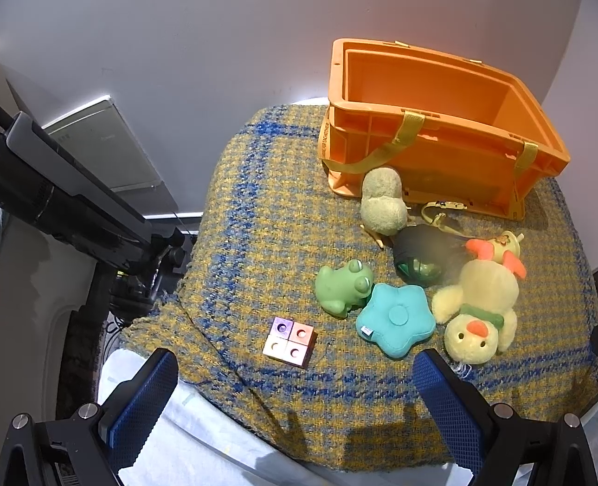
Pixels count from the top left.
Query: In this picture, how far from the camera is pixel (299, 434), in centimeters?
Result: 20.8 centimeters.
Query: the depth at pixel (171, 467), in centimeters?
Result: 18.4 centimeters.
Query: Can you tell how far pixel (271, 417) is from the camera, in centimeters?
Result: 21.6 centimeters.
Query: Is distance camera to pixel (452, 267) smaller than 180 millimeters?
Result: No.
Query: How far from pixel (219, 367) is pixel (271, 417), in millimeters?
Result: 66 millimeters.
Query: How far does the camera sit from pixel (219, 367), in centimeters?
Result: 23.3 centimeters.
